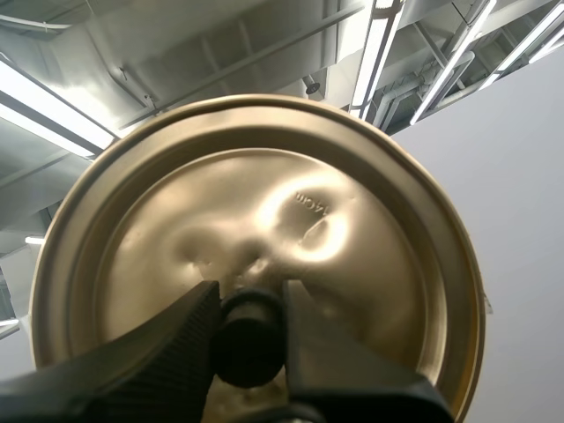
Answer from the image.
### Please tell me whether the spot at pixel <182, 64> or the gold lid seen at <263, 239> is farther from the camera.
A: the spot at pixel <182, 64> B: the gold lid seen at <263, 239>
A

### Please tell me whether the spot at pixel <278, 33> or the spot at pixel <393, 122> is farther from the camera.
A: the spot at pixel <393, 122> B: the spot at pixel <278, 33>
A

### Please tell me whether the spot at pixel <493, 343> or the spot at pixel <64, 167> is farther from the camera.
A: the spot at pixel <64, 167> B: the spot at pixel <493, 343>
A

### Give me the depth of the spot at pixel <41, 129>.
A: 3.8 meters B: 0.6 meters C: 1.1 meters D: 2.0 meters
C

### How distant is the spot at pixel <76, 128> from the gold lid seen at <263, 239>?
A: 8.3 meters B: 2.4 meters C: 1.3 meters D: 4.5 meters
C

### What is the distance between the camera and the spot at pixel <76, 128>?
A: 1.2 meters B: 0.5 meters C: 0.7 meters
A

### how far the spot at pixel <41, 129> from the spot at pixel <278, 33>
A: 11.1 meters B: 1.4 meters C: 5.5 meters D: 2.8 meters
B

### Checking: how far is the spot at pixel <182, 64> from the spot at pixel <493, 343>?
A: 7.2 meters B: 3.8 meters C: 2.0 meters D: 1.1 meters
C

